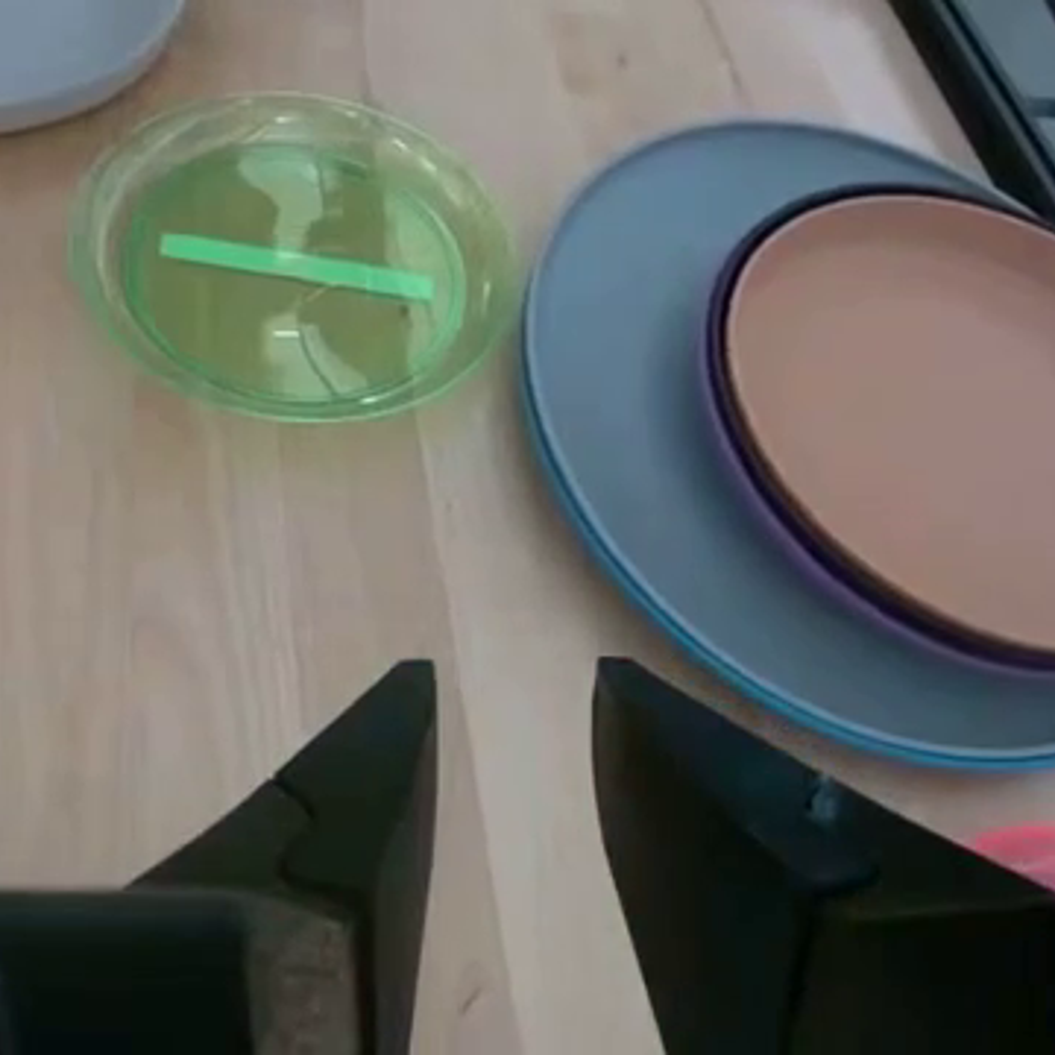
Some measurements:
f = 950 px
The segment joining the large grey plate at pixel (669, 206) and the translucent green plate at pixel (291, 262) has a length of 6.0 inches.
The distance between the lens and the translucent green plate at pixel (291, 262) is 13.7 inches.
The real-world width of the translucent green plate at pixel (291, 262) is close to 6.4 inches.
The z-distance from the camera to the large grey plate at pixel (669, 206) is 14.9 inches.
